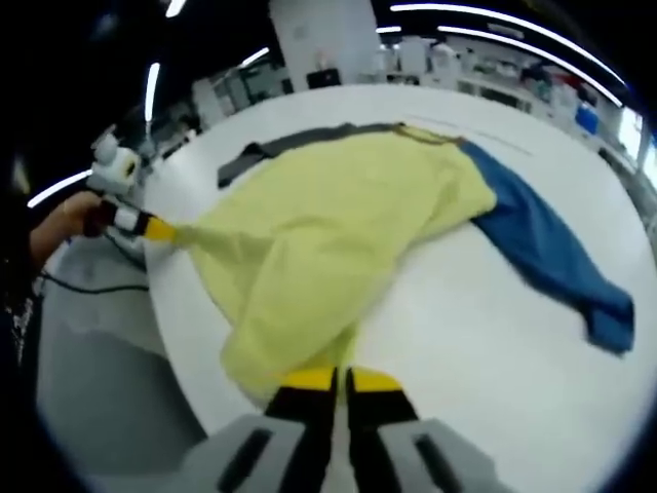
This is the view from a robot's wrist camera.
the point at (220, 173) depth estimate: 368 millimeters
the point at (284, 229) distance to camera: 204 millimeters
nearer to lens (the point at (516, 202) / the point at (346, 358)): the point at (346, 358)
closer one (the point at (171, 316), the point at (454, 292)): the point at (454, 292)
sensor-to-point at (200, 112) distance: 3400 millimeters
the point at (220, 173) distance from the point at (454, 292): 446 millimeters
